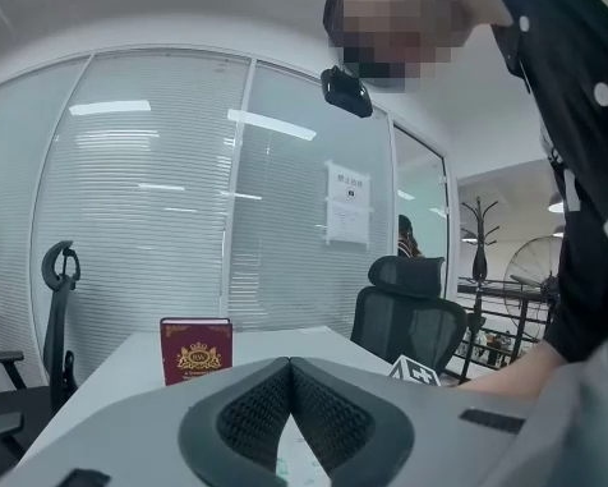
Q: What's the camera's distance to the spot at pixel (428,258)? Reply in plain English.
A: The estimated depth of the spot at pixel (428,258) from the camera is 65 centimetres.
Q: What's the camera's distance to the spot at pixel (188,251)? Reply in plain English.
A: The estimated depth of the spot at pixel (188,251) from the camera is 80 centimetres.
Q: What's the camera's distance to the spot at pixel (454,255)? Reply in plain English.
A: The estimated depth of the spot at pixel (454,255) from the camera is 170 centimetres.
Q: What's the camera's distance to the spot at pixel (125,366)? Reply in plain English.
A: The estimated depth of the spot at pixel (125,366) from the camera is 40 centimetres.
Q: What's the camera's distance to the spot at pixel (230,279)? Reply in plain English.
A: The estimated depth of the spot at pixel (230,279) from the camera is 87 centimetres.
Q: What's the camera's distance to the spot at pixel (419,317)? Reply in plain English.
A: The estimated depth of the spot at pixel (419,317) from the camera is 63 centimetres.
